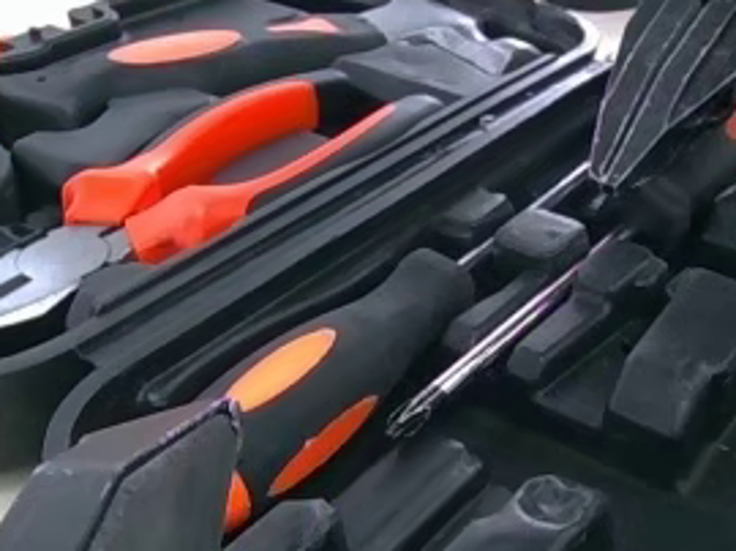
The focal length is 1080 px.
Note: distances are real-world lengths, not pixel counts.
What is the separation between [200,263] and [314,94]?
99 mm

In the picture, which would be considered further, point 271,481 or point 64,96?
point 64,96

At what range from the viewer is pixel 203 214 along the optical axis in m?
0.249

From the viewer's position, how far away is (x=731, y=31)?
0.262 meters

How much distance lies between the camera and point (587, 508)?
175mm

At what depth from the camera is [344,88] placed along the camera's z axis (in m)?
0.323

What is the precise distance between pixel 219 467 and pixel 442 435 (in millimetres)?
119

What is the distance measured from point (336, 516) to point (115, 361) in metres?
0.054

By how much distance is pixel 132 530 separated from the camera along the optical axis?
0.077 m

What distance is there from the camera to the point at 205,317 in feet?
0.697

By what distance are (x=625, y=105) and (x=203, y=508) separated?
0.646 feet

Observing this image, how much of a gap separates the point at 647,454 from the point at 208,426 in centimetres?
12.5

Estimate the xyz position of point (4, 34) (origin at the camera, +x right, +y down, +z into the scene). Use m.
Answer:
(-0.135, -0.090, 0.436)

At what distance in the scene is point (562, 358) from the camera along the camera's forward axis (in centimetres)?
21.9

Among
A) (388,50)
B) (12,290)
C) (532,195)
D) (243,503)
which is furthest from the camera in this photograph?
(388,50)

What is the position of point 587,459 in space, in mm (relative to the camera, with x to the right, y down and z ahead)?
(43, 37, 209)

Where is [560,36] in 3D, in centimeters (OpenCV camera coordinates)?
(6.4, -7.8, 35.8)

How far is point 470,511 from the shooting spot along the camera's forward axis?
19.1cm

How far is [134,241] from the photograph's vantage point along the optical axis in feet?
0.806

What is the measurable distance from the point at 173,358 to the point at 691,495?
0.332ft

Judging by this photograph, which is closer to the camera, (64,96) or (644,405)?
(644,405)

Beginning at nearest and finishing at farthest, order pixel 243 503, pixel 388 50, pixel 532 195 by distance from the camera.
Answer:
1. pixel 243 503
2. pixel 532 195
3. pixel 388 50

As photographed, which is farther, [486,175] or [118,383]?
[486,175]
